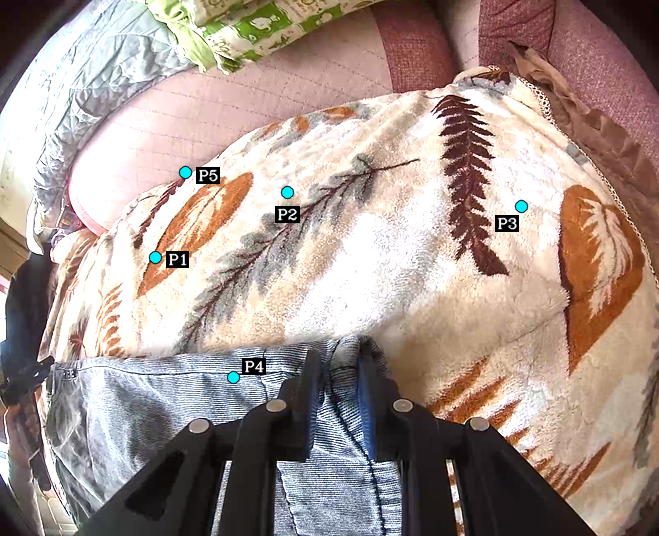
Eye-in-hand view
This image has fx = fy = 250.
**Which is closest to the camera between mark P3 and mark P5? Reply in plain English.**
Of mark P3 and mark P5, nearest the camera position is mark P3.

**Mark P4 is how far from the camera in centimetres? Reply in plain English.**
The range from the camera to mark P4 is 14.1 cm.

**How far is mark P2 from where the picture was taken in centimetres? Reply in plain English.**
In camera coordinates, mark P2 has a depth of 20.1 cm.

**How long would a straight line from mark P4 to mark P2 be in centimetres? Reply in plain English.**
A string stretched from mark P4 to mark P2 would measure 15.0 cm.

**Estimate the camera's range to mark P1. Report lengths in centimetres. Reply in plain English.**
Mark P1 sits 23.4 cm from the camera.

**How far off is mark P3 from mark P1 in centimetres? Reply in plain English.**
As the crow flies, mark P1 to mark P3 is 35.0 cm.

